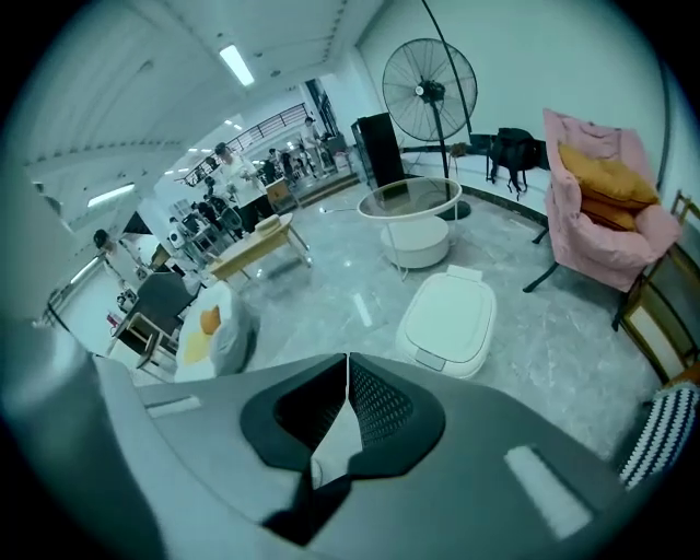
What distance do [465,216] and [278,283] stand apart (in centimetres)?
188.2

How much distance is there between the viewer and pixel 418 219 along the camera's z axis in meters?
0.686

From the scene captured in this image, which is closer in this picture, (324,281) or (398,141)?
(324,281)

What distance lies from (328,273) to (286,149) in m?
5.448

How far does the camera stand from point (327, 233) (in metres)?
1.985

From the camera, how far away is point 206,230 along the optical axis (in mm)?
3638

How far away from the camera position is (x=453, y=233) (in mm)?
1170

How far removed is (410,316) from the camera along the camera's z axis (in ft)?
1.328

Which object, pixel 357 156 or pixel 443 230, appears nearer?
pixel 443 230

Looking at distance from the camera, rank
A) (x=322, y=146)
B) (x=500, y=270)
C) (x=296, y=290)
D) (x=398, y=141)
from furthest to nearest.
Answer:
1. (x=322, y=146)
2. (x=398, y=141)
3. (x=296, y=290)
4. (x=500, y=270)

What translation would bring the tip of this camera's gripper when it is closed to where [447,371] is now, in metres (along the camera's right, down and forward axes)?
(0.212, 0.149, 0.183)

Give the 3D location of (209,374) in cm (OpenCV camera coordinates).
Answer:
(-84.3, 59.5, 71.8)

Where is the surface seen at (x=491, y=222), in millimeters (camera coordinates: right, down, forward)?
(1176, -439, 1096)

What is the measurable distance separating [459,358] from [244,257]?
5.157 ft

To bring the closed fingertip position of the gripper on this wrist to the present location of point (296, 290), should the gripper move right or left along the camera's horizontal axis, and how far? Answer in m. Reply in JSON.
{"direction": "left", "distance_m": 0.449}

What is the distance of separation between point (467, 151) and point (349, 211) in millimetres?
1711

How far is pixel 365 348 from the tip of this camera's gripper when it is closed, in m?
0.771

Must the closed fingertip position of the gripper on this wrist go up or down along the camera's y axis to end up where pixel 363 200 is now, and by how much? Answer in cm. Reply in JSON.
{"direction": "up", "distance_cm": 54.6}

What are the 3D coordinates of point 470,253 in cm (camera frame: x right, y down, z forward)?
(81.6, -14.9, 97.1)

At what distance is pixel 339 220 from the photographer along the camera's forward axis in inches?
85.08

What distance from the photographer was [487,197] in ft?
4.226

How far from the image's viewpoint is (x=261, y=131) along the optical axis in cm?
413.4

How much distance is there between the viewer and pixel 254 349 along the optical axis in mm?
1042

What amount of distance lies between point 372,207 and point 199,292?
1780 millimetres

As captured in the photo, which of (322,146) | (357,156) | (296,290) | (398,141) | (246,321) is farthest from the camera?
(322,146)

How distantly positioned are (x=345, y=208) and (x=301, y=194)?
1.959m

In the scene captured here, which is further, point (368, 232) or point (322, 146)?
point (322, 146)
